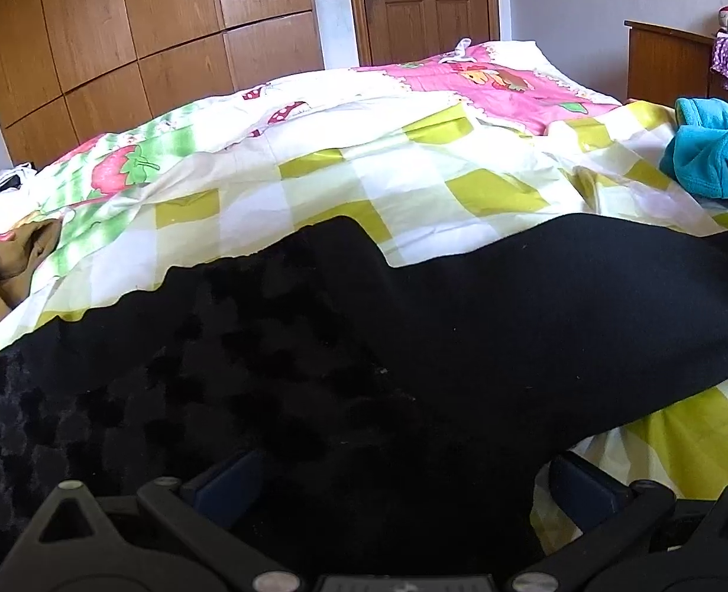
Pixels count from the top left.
[request] Now determine: the surface at 436,489 or the surface at 348,10, which is farther from the camera?
1) the surface at 436,489
2) the surface at 348,10
[reply] 2)
[request] Please report the distance between the lens and the surface at 533,67.
1) 83.7 cm
2) 655.9 cm
3) 330.2 cm
4) 166.3 cm
[reply] 1)
[request] How long would a straight line from the surface at 533,67 to the surface at 348,10 be?
1) 178.0 cm
2) 372.4 cm
[reply] 1)
